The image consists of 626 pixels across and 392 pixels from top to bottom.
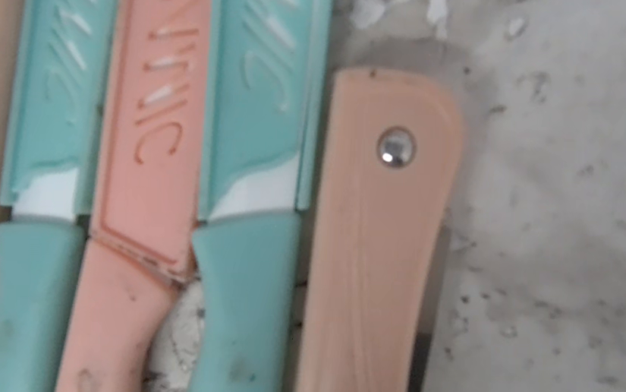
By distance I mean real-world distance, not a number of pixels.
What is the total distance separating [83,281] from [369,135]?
0.059 meters

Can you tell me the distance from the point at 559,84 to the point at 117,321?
85mm

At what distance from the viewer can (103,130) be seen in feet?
0.302

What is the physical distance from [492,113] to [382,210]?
2.3 centimetres

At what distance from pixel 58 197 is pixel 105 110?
0.064 ft

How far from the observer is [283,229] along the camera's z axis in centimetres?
8.6

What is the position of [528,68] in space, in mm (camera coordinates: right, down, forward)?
(34, -18, 82)

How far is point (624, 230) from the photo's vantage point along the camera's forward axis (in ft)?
0.262

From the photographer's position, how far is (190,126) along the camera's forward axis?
0.299 feet

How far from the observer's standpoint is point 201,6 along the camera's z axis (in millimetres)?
88

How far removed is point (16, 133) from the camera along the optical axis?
0.099 m

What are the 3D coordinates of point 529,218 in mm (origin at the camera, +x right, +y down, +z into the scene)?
(36, 4, 83)

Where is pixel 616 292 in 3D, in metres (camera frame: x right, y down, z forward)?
(0.049, 0.015, 0.081)

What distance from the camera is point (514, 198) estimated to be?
0.275ft

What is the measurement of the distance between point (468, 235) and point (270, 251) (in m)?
0.034

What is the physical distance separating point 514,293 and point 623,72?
3.6 cm

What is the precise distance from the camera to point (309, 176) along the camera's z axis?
0.087 m

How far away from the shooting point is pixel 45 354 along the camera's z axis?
0.326 ft
